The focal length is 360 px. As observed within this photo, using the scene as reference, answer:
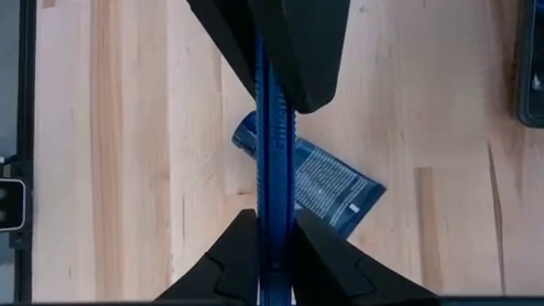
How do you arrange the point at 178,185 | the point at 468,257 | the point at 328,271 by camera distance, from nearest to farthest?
the point at 328,271
the point at 468,257
the point at 178,185

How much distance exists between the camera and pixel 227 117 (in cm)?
27.3

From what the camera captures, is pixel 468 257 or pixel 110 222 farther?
pixel 110 222

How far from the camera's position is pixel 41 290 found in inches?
11.61

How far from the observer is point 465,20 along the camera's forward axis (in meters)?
0.243

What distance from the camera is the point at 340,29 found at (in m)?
0.089

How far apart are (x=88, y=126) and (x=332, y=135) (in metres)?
0.207

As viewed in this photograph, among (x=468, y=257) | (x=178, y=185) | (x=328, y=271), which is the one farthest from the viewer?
(x=178, y=185)

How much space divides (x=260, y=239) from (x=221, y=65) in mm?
213

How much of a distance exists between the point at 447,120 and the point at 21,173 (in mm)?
348

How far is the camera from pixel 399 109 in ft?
0.806

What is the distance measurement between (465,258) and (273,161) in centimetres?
19.2

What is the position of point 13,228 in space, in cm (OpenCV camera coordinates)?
(-21.7, 6.3, 28.1)

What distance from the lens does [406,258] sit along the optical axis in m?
0.233

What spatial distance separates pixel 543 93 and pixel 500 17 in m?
0.066

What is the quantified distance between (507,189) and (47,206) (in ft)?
1.155

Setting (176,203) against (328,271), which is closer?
(328,271)

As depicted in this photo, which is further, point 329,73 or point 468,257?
point 468,257

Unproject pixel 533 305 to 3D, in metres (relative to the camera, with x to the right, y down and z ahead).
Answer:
(0.026, 0.015, 0.036)

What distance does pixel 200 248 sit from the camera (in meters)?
0.266

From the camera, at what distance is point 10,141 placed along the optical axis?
12.53 inches

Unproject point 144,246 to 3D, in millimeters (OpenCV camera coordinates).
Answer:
(-102, 74, 277)

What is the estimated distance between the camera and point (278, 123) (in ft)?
0.293
